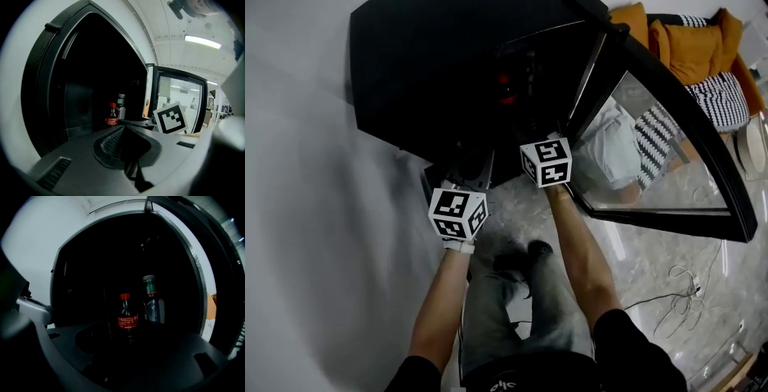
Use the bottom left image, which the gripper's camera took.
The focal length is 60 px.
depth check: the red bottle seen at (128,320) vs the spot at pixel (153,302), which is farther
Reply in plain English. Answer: Farther: the spot at pixel (153,302)
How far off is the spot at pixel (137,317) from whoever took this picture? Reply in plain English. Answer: 14.6 centimetres.
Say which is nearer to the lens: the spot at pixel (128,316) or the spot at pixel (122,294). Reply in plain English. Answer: The spot at pixel (128,316) is closer to the camera.
